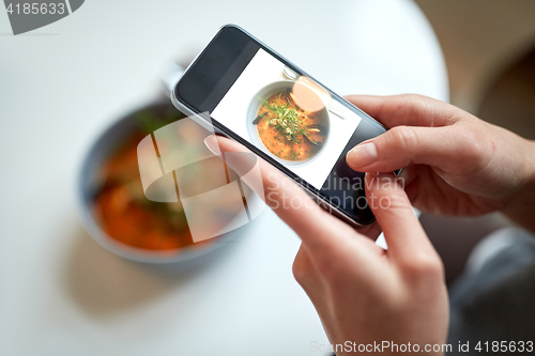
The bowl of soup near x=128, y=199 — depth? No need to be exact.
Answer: It's roughly 16 inches from the lens.
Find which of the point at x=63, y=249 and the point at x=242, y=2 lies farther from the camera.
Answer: That's the point at x=242, y=2.
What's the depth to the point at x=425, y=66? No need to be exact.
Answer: The point at x=425, y=66 sits about 20 inches away.
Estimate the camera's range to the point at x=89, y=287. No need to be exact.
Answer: Somewhere near 16 inches.
